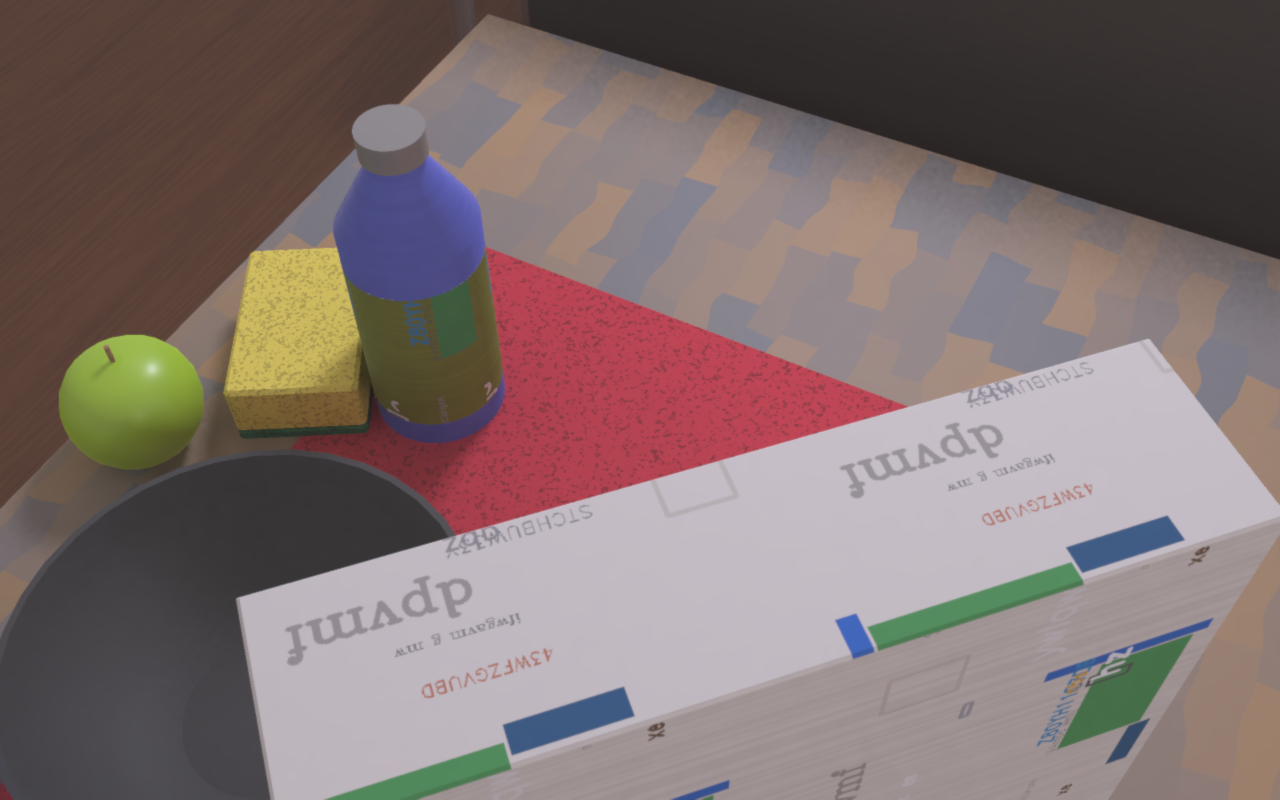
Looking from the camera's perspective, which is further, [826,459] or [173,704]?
[173,704]

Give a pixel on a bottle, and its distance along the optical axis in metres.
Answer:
[419,283], 0.578 metres

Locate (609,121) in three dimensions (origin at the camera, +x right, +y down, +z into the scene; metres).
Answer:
(-0.019, -0.170, 0.820)

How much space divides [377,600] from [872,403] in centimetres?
43.4

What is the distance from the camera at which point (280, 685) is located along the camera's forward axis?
10.57 inches

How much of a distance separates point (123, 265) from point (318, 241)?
0.985 meters

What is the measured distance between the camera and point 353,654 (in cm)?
27.3

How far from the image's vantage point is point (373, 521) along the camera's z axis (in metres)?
0.588

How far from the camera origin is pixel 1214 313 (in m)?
0.714

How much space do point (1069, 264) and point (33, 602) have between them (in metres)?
0.542

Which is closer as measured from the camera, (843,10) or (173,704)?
(173,704)

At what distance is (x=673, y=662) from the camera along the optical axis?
27.1 centimetres

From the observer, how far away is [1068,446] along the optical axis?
0.304 m

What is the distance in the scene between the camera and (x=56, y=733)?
0.533 m

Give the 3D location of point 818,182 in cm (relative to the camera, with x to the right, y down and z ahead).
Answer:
(10.4, -12.7, 78.3)

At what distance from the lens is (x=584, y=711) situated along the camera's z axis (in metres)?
0.264

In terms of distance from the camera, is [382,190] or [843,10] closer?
[382,190]

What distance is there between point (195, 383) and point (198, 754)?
17.9 cm

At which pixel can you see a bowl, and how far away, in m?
(165, 626), 0.584 m
